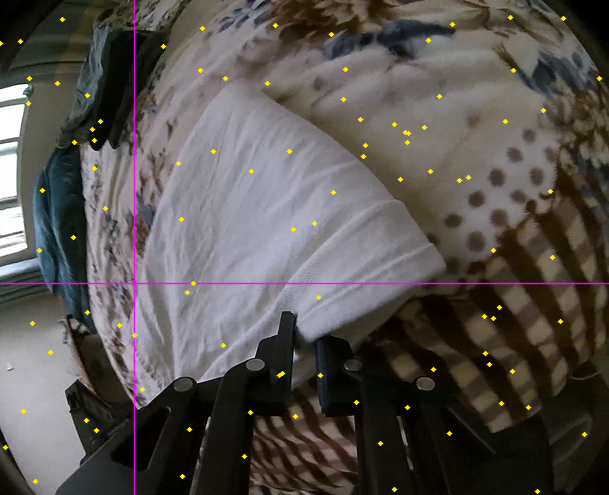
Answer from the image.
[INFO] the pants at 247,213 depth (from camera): 6 in.
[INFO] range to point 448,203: 5 in.
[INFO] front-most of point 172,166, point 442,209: Point 442,209.
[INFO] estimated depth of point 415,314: 6 in.
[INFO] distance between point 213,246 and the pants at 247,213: 2 in.
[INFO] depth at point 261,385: 3 in.
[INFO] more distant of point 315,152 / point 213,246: Point 213,246.
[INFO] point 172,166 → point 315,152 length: 9 in.
